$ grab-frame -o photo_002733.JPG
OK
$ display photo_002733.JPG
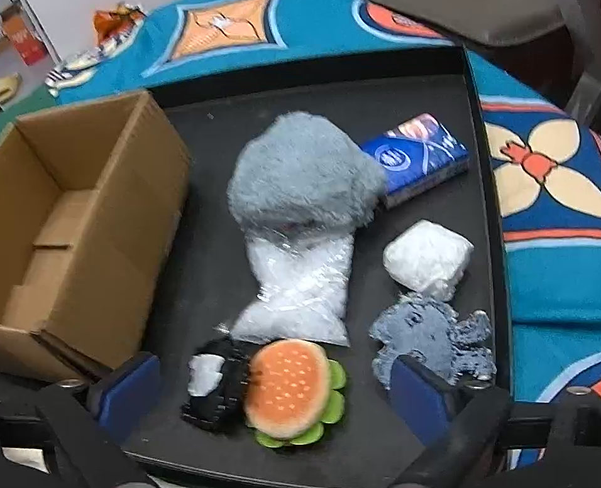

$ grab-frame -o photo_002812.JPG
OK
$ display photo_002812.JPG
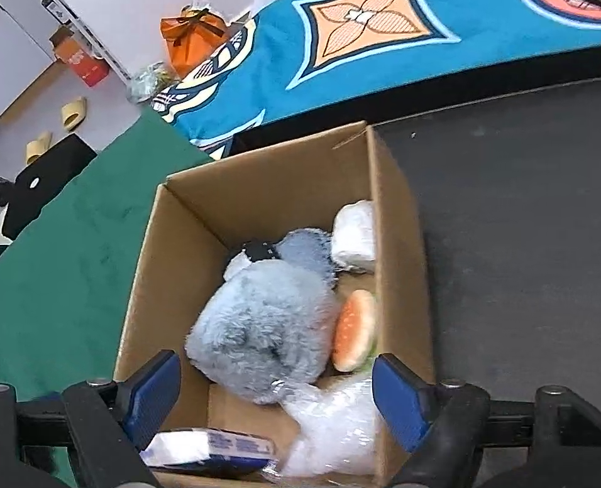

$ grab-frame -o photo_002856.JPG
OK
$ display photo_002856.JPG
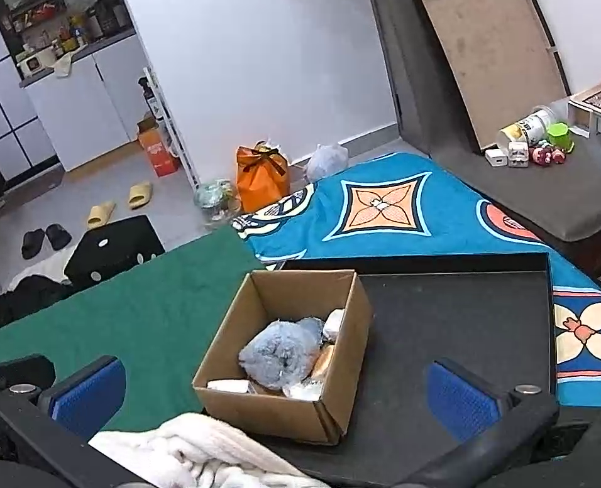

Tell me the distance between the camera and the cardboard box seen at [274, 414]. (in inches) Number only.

18.2

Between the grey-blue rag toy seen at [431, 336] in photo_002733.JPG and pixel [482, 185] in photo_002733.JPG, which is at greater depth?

pixel [482, 185] in photo_002733.JPG

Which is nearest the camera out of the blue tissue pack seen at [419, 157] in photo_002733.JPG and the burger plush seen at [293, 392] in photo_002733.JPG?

burger plush

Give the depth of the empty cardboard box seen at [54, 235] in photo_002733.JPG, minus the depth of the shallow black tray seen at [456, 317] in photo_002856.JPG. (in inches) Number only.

-8.2

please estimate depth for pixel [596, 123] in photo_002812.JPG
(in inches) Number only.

11.4

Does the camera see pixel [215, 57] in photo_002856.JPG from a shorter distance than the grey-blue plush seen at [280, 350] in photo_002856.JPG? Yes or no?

no

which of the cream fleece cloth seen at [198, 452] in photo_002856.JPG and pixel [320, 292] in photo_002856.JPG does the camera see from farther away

pixel [320, 292] in photo_002856.JPG

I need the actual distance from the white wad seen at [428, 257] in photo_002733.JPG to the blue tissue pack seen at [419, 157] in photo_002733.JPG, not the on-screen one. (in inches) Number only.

3.3

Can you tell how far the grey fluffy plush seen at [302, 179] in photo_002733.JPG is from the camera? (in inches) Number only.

10.7

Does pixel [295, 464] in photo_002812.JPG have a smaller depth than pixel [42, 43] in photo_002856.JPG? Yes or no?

yes

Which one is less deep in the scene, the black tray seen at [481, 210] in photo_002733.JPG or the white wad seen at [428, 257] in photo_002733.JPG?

white wad

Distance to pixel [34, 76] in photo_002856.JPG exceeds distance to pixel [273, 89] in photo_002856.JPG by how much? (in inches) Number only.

23.8

